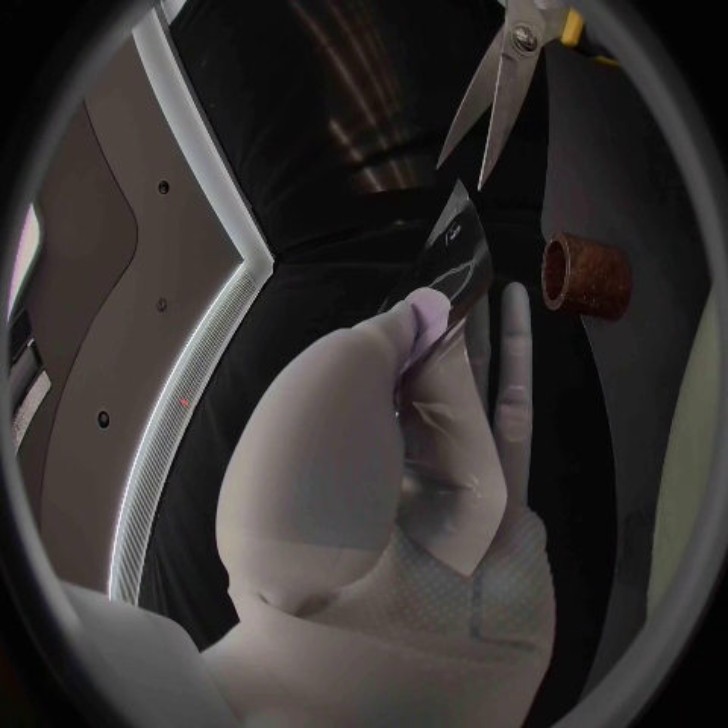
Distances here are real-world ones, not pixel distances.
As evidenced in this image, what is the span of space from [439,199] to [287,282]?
2.987 feet

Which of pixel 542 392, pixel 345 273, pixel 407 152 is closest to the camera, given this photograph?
pixel 542 392

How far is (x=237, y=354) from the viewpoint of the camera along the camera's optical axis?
1011 mm

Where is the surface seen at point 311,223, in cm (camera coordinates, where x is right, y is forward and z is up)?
(-30.2, 103.1, 62.1)

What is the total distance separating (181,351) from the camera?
0.892 meters

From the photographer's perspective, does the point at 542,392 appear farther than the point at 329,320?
No

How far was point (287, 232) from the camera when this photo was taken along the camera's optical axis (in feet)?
3.571

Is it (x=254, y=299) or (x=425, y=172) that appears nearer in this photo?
(x=425, y=172)

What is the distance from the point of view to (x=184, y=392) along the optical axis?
0.899 metres

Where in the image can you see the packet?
[458, 260]

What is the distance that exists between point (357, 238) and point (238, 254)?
715mm

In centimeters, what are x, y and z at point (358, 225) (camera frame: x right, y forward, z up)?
(-3.8, 100.4, 58.4)

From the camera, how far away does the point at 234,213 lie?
912 mm

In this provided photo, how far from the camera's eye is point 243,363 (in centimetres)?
95.4

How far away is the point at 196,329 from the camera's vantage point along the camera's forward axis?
3.122 ft

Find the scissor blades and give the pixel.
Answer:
(498, 96)

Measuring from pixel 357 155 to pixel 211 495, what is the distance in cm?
129.4

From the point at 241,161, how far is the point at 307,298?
71.4 cm

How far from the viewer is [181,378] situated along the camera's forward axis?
0.884 metres
